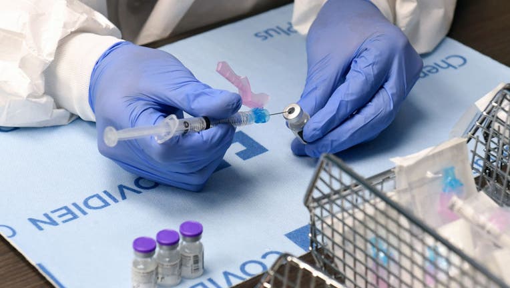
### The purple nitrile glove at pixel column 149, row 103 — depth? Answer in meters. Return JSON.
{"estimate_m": 0.876}

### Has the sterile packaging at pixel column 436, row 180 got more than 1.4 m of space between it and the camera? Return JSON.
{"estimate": false}

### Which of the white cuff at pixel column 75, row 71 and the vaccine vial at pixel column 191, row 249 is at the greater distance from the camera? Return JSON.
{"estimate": "white cuff"}

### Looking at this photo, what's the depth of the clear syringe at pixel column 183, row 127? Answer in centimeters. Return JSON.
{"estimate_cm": 84.1}

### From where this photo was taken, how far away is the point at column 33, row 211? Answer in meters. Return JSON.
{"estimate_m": 0.868}

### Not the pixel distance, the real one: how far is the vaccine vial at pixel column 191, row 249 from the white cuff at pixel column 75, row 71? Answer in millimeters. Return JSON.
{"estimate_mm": 227}

